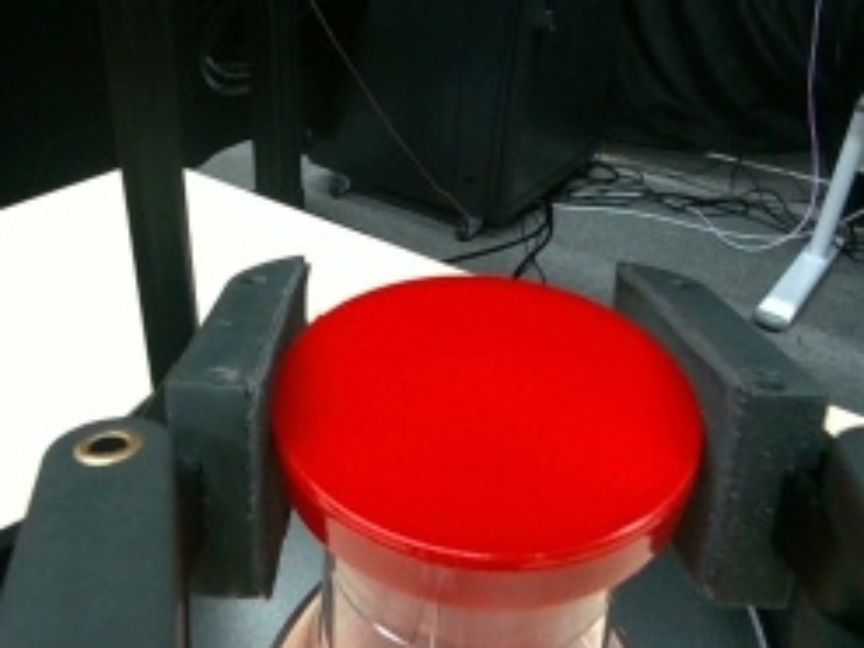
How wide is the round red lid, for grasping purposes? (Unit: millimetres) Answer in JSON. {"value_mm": 41}
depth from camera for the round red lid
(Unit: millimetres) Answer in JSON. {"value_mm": 76}
